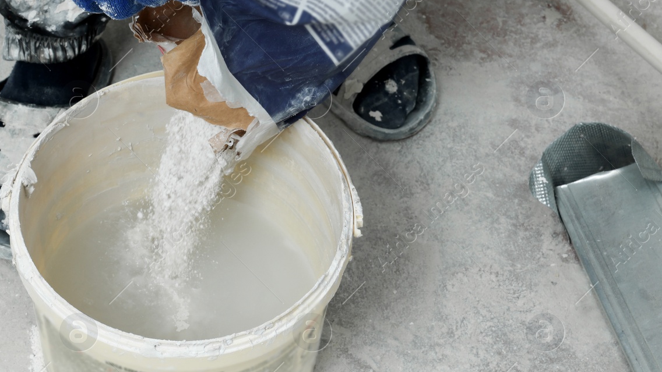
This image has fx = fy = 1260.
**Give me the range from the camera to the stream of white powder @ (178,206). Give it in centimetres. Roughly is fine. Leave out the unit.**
133

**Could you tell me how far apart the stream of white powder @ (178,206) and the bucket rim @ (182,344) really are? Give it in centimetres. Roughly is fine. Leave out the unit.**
28

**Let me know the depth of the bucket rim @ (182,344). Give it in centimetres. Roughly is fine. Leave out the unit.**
107

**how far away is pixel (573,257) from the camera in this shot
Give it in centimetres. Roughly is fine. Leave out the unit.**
142

